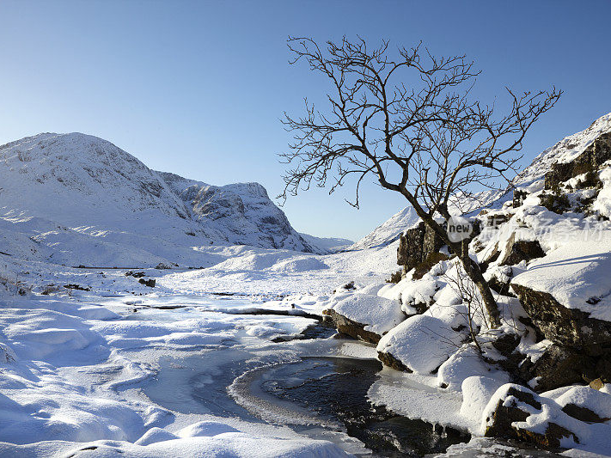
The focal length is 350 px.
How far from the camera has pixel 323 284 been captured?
24.9 meters

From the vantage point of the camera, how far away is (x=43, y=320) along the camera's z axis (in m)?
7.96

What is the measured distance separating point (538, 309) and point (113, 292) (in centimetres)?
1850

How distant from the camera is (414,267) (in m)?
12.7

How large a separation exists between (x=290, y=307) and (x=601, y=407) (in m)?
11.7

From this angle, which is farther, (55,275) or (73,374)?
(55,275)

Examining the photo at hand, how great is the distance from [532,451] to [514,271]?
378 cm

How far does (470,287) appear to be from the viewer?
26.0 ft

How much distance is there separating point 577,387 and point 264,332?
797 centimetres

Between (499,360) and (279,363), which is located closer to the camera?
(499,360)

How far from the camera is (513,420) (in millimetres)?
4616

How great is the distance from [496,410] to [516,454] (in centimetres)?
60

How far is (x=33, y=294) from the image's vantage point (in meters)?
11.5

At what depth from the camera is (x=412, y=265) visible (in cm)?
1356

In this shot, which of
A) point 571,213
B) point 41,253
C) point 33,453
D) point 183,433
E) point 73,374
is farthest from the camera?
point 41,253

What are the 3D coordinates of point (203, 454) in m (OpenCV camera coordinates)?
(-0.85, 1.88, 2.87)

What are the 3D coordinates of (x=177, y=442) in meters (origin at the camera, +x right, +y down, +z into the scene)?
(-1.16, 1.93, 3.11)

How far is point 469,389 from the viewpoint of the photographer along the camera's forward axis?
550cm

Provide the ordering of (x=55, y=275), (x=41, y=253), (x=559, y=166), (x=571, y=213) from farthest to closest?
(x=41, y=253)
(x=55, y=275)
(x=559, y=166)
(x=571, y=213)

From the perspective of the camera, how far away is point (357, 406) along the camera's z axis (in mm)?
5797

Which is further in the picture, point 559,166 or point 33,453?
point 559,166

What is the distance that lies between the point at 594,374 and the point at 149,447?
6.29 meters

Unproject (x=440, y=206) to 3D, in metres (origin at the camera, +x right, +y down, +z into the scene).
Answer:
(2.95, -0.48, 7.74)
